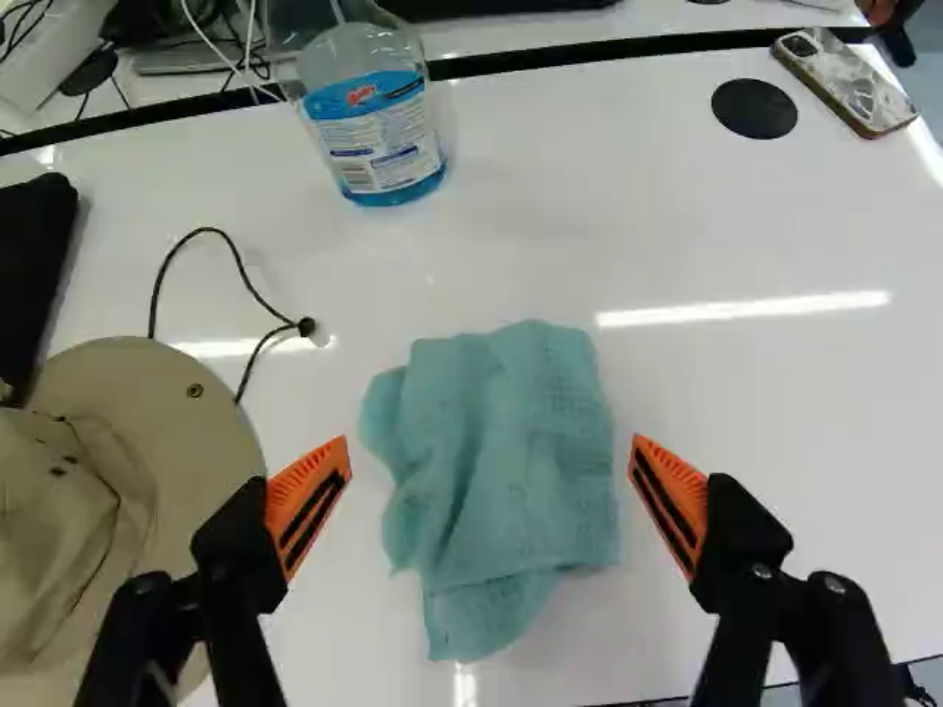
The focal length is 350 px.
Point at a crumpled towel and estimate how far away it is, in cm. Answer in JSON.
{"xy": [509, 477], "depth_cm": 23.0}
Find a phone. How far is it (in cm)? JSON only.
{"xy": [843, 80], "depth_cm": 36.6}
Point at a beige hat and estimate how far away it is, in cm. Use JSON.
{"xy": [140, 448], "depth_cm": 28.6}
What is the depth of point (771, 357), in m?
0.292
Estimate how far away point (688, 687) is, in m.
0.228
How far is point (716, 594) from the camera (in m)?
0.109
